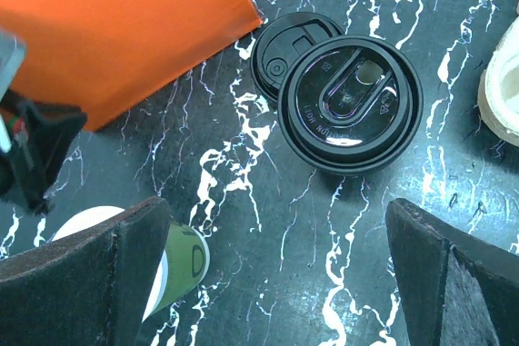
Up or down in the image: which way must the takeout coffee move to reach the loose black lid?
[1] up [2] down
Answer: 1
I'm curious, is the takeout coffee narrower than 14 centimetres?
[1] No [2] Yes
Answer: 2
